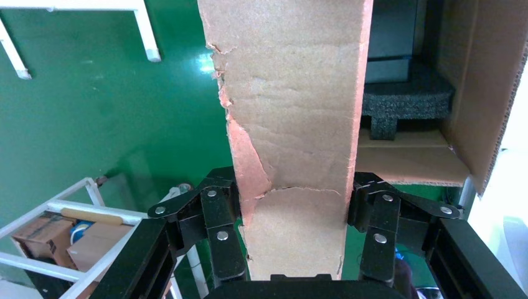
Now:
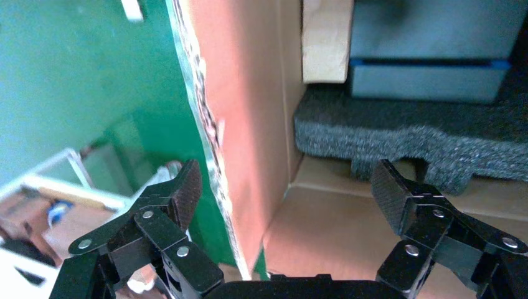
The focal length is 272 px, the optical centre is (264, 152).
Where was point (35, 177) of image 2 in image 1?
[58, 202]
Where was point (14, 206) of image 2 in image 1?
[39, 228]
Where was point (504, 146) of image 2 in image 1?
[408, 97]
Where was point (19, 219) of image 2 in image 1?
[44, 238]
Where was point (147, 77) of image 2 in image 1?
[162, 108]
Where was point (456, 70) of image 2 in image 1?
[382, 62]
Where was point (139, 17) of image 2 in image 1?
[158, 57]
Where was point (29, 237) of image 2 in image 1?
[52, 253]
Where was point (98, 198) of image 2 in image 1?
[117, 214]
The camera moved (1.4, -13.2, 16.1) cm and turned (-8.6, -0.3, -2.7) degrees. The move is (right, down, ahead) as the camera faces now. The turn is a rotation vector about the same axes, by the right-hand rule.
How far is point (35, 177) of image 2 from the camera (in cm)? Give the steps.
In image 1: (58, 202)
Lens distortion: small
Without the rotation = (58, 202) rotated by (8.6, 0.3, 2.7) degrees = (62, 151)
Disparity in x = 62 − 35 = 27 px
Pixels from centre = 62 − 264 = -202 px
Depth = (focal length × move right − pixels from centre × move ahead) / disparity = (272 × 1.4 − (-202) × 16.1) / 27 = (380.8 − (-3252.2)) / 27 = 3633 / 27 = 134.6 cm
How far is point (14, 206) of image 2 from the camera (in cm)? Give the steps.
In image 1: (39, 228)
Lens distortion: small
Without the rotation = (39, 228) rotated by (8.6, 0.3, 2.7) degrees = (45, 175)
Disparity in x = 45 − 14 = 31 px
Pixels from centre = 45 − 264 = -219 px
Depth = (focal length × move right − pixels from centre × move ahead) / disparity = (272 × 1.4 − (-219) × 16.1) / 31 = (380.8 − (-3525.9)) / 31 = 3906.7 / 31 = 126.0 cm
